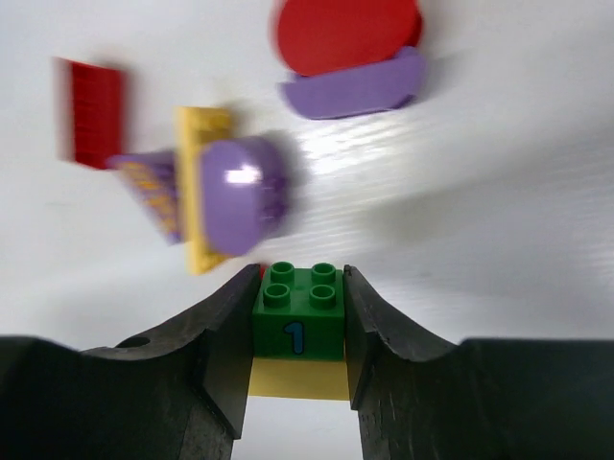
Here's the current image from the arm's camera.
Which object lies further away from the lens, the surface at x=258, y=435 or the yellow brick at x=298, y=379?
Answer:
The surface at x=258, y=435.
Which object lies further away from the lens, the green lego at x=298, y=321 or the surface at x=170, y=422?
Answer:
The green lego at x=298, y=321.
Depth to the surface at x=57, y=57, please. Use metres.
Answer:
0.262 metres.
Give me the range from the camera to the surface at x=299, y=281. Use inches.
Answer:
5.7 inches.
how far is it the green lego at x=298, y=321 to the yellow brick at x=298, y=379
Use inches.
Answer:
0.9 inches.
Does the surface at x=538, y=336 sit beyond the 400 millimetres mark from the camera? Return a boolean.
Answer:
False
